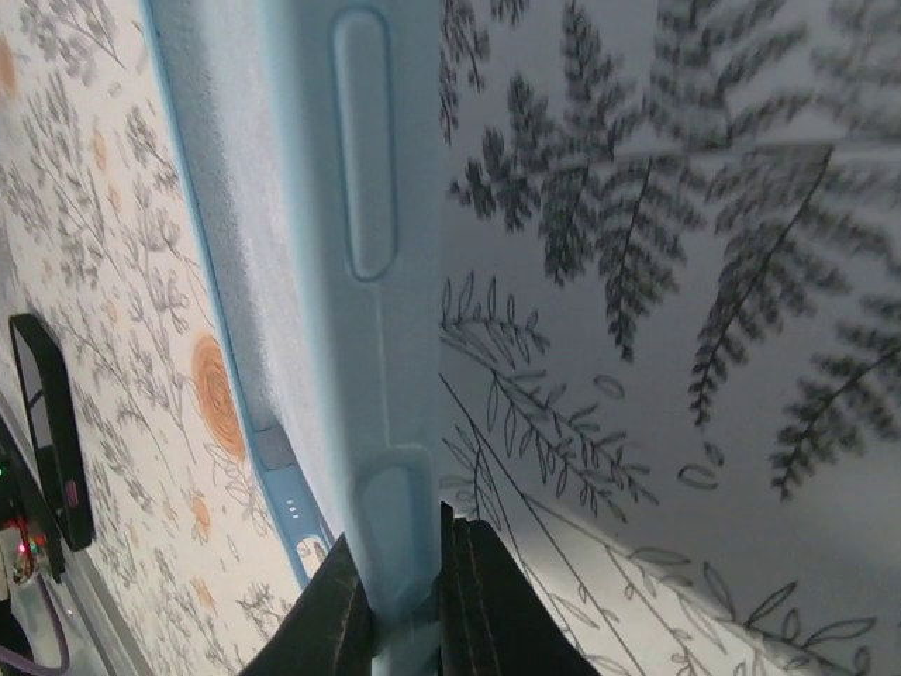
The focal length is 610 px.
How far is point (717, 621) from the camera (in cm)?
8.5
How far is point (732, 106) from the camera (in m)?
0.068
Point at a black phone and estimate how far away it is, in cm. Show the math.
Location: (54, 451)
Opposite edges: (29, 314), (69, 548)
Apparent size = √((69 - 29)² + (548 - 314)²) = 237 px
Physical size ≈ 15.7 cm
Depth = focal length × physical size / apparent size = 610 × 15.7 / 237 = 40.4 cm
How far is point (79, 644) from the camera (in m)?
0.547
